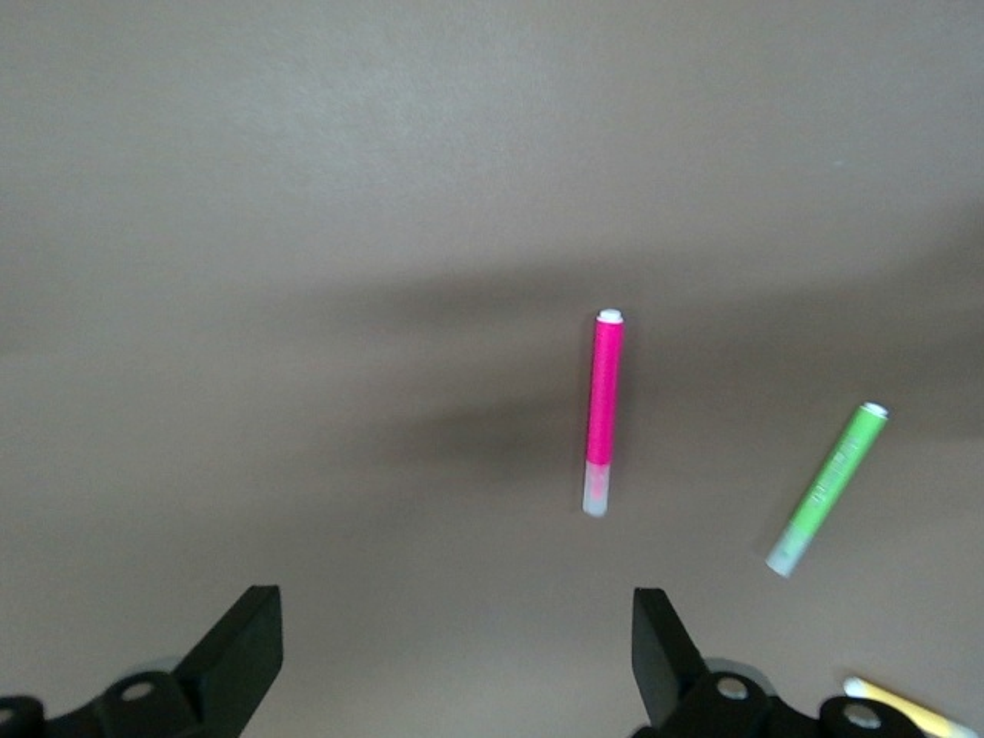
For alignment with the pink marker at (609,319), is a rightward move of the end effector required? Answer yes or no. yes
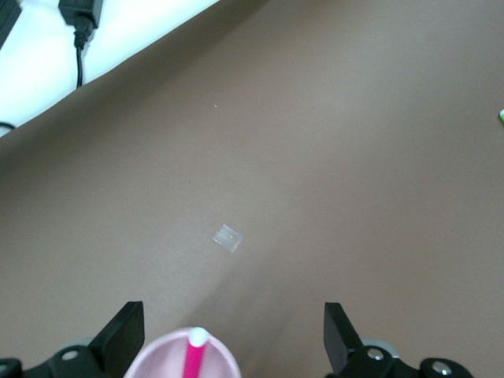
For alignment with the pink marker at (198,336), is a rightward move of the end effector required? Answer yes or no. no
